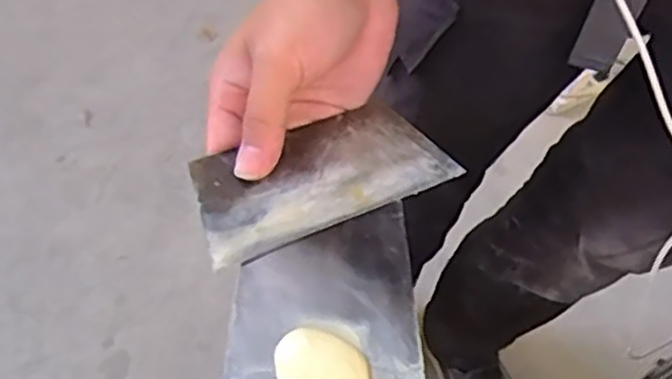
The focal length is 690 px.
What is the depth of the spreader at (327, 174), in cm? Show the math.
Edge pixels: (209, 251), (462, 167)
Real size ~ 13.2 cm
Size in the image = sqrt((462 - 209)**2 + (251 - 167)**2) = 267 px
Depth = focal length * real size / size in the image = 690 * 13.2 / 267 = 34.1 cm
